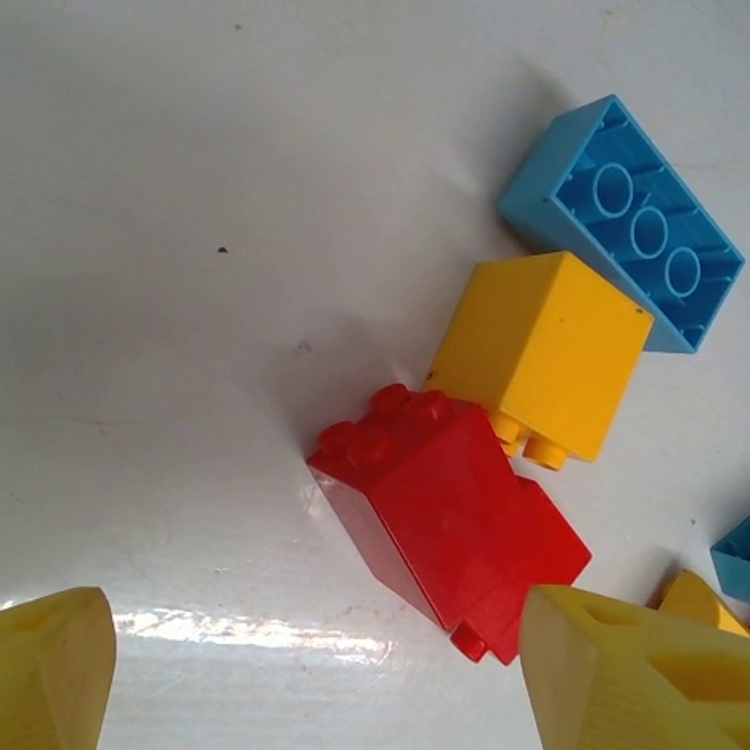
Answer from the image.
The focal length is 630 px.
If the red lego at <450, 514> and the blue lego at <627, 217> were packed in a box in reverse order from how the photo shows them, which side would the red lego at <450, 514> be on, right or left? Right
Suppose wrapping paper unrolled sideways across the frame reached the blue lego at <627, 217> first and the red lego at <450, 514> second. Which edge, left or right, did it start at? Right
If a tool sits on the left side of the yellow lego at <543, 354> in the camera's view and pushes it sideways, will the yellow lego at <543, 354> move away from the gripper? Yes
